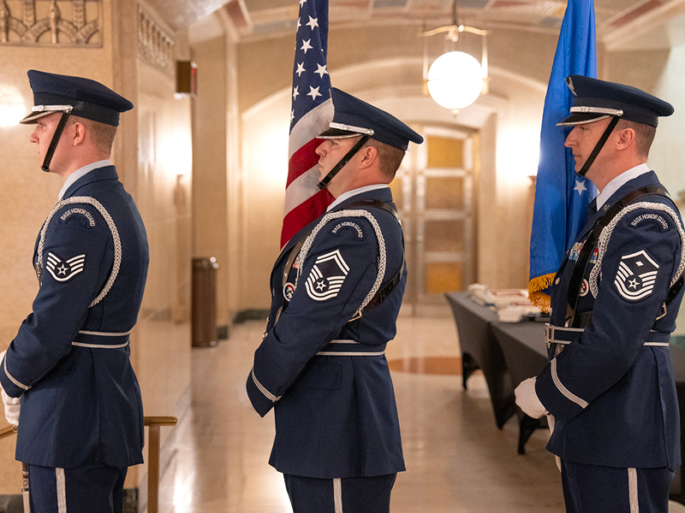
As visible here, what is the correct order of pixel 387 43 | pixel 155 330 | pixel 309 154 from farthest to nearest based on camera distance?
pixel 387 43 → pixel 155 330 → pixel 309 154

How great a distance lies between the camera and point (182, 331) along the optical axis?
511 centimetres

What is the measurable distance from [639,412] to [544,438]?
3.24m

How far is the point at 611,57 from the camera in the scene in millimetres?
8004

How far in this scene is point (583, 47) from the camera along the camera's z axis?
96.7 inches

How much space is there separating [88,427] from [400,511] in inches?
83.5

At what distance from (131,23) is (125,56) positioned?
16 centimetres

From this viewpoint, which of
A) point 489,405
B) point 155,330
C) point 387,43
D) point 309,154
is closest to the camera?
point 309,154

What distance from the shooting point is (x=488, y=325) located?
4.87 meters

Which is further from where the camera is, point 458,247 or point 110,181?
point 458,247

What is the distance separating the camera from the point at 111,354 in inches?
83.4

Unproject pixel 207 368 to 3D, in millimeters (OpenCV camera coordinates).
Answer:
(-1316, 1090, 7146)

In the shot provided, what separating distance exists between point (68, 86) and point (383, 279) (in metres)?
1.07

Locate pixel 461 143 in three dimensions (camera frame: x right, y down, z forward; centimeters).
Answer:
(177, -168, 1084)

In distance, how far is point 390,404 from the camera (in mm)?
2025

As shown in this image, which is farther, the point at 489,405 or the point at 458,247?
the point at 458,247

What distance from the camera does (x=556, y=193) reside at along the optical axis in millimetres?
2421

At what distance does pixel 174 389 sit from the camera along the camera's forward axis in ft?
15.8

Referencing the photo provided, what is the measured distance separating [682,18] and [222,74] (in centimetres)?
502

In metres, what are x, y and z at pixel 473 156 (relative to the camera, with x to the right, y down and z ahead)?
(1.94, -1.48, 10.79)

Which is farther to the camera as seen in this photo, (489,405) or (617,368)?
(489,405)

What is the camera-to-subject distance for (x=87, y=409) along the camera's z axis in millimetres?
2069

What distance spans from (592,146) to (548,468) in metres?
2.87
